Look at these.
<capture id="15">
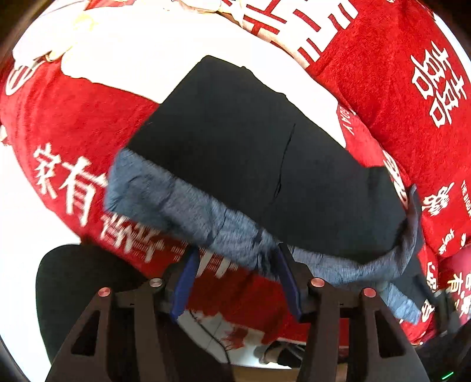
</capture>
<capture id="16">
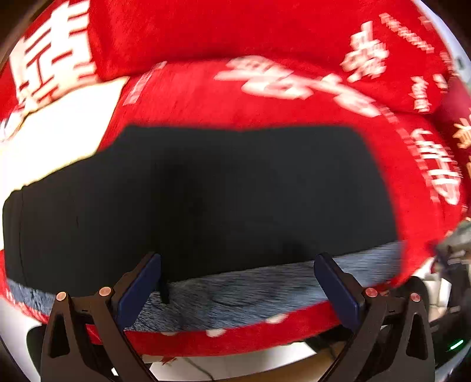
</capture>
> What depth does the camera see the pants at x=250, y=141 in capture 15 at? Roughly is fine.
The range from the camera to the pants at x=250, y=141 in capture 15 is 14 cm.
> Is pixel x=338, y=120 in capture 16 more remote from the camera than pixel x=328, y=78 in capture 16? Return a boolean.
false
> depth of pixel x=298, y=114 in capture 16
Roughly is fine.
As far as I can tell, pixel x=298, y=114 in capture 16 is 23 cm from the camera.
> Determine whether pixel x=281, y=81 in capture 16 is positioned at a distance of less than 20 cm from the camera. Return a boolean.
false
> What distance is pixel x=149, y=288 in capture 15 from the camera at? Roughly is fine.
The range from the camera to pixel x=149, y=288 in capture 15 is 7 cm.
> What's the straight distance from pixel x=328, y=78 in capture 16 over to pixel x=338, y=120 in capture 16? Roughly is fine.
The 3D distance between pixel x=328, y=78 in capture 16 and pixel x=338, y=120 in capture 16 comes to 17 cm.
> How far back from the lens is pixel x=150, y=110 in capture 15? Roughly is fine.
Pixel x=150, y=110 in capture 15 appears at a camera distance of 14 cm.
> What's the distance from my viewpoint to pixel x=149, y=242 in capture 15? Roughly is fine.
From where the picture was taken, pixel x=149, y=242 in capture 15 is about 13 cm away.
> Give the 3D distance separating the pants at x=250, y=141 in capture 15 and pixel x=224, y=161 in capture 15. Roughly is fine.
Going straight from the pants at x=250, y=141 in capture 15 to pixel x=224, y=161 in capture 15 covers 3 cm.
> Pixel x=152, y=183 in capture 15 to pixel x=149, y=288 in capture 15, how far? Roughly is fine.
The direct distance between pixel x=152, y=183 in capture 15 and pixel x=149, y=288 in capture 15 works out to 7 cm.
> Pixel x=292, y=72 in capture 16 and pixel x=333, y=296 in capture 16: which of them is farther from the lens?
For pixel x=292, y=72 in capture 16 versus pixel x=333, y=296 in capture 16, the deeper object is pixel x=292, y=72 in capture 16.
